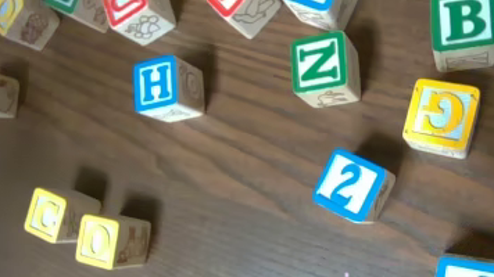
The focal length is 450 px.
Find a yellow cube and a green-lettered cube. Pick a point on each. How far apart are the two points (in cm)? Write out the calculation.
Yellow cube: pixel (443, 114), depth: about 20.9 cm
Green-lettered cube: pixel (322, 53), depth: about 23.0 cm
Difference across the image: about 6.6 cm
Depth difference = 23.0 - 20.9 = 2.1 cm
Straight-line distance = sqrt(difference across the image^2 + depth difference^2) = sqrt(6.6^2 + 2.1^2) = 6.9 cm
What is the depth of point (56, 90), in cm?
33.0
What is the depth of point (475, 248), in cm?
23.0
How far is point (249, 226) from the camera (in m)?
0.272
